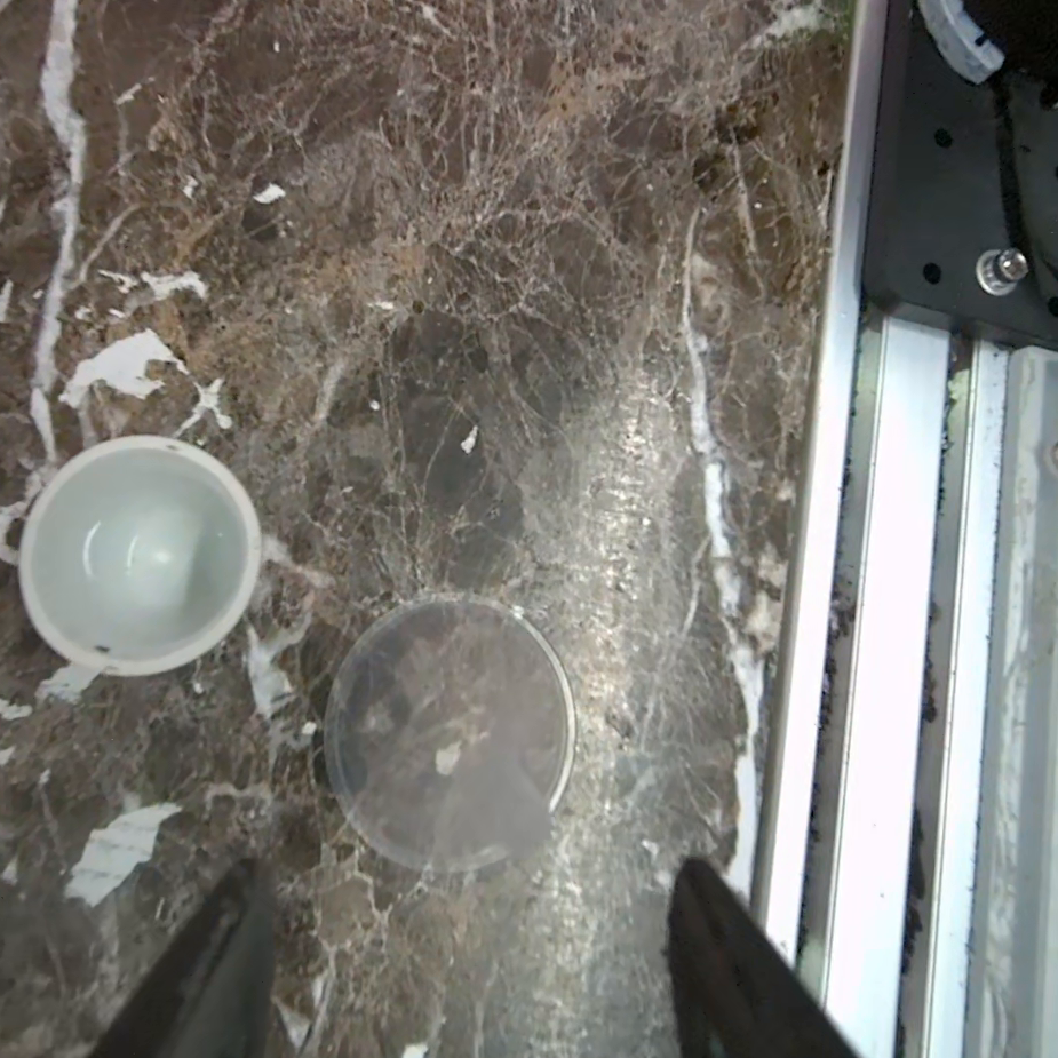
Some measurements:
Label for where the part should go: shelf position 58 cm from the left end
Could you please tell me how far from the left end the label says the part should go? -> The label says the part should go 58 cm from the left end.
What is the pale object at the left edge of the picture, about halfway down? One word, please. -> Bowl
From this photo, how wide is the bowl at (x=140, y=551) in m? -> Measured across, the bowl at (x=140, y=551) comes to 0.045 meters.
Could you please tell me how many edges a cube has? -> A cube has 12 edges.
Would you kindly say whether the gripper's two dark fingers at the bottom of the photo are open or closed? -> Open, spread apart
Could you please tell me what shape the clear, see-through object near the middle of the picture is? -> Round, like a circle
